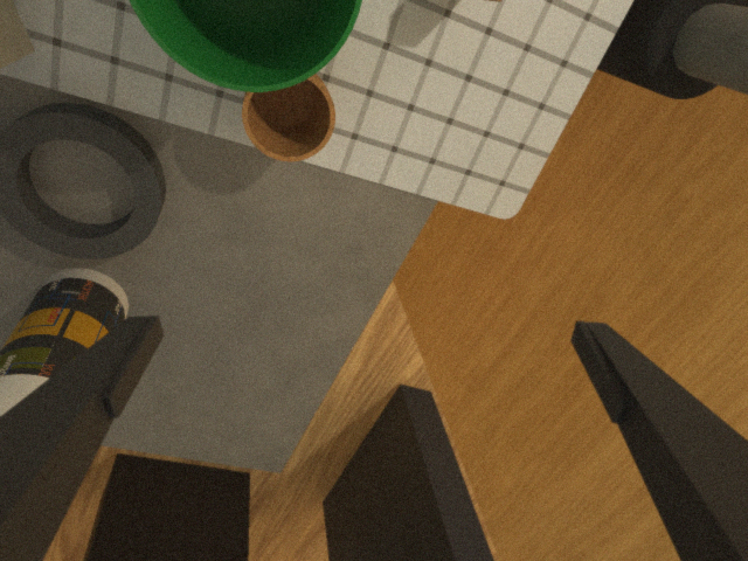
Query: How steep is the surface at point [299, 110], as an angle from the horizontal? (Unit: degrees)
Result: ~0 degrees
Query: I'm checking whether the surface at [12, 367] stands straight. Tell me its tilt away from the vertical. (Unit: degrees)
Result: ~0 degrees
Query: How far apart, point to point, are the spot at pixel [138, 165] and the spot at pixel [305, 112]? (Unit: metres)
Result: ~0.126 metres
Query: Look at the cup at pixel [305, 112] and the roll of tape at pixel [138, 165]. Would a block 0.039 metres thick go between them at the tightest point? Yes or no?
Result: yes
